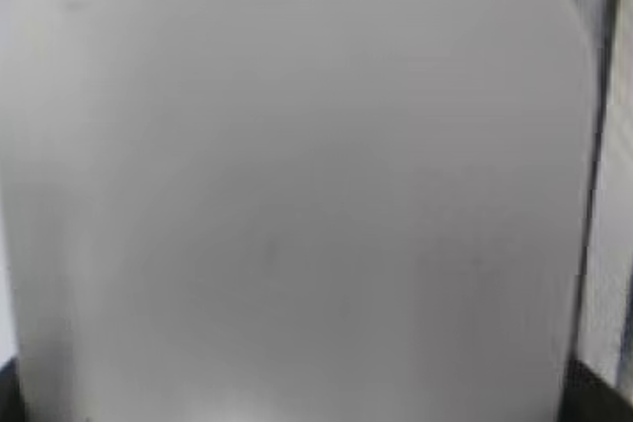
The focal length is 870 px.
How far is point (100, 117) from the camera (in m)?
0.09
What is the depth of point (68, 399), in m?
0.10
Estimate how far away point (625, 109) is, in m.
0.17
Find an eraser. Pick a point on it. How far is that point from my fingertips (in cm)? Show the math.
Where the fingertips would meet: at (290, 396), depth ≈ 12.1 cm
Eraser: at (295, 266), depth ≈ 9.2 cm
Ahead = object depth − fingertip depth = 9.2 − 12.1 = -2.9 cm
Right of the fingertips ≈ 0.1 cm
Down from the fingertips ≈ -2.0 cm
Straight-line distance = √(ahead² + right² + down²) = √((-2.9)² + 0.1² + (-2.0)²) = 3.5 cm
